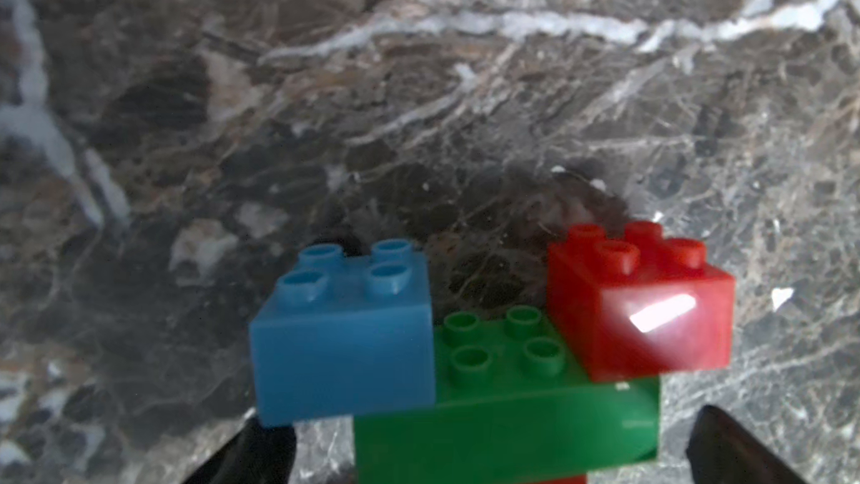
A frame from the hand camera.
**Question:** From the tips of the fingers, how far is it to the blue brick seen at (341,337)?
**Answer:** Roughly 42mm.

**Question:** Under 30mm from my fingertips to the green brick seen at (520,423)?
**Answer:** yes

